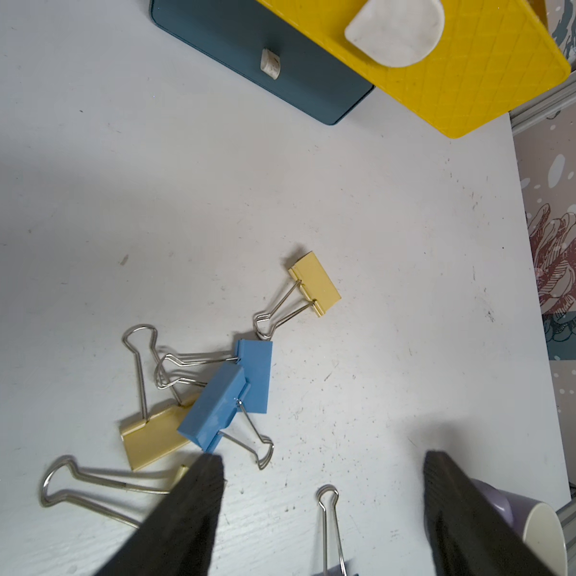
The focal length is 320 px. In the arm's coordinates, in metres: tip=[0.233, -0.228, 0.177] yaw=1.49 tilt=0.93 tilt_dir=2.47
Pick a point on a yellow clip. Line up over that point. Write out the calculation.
Yellow clip: pixel (153, 441)
Where the gripper would land: (189, 415)
Error right in the picture ≈ -0.018 m
Error up in the picture ≈ -0.013 m
Picture right, in the arm's axes = (cos(yaw), sin(yaw)) = (cos(1.49), sin(1.49)) = (0.081, 0.997)
Picture up, in the arm's axes = (-sin(yaw), cos(yaw)) = (-0.997, 0.081)
Move = error right × picture right + error up × picture up = -0.018 × (0.081, 0.997) + (-0.013) × (-0.997, 0.081) = (0.012, -0.019) m
Goal = tip + move = (0.233, -0.228) + (0.012, -0.019) = (0.245, -0.247) m
Distance to move = √(0.012² + (-0.019)²) = 0.022 m
Already lined up (within 0.02 m)? 0.022 ≥ 0.02, so no
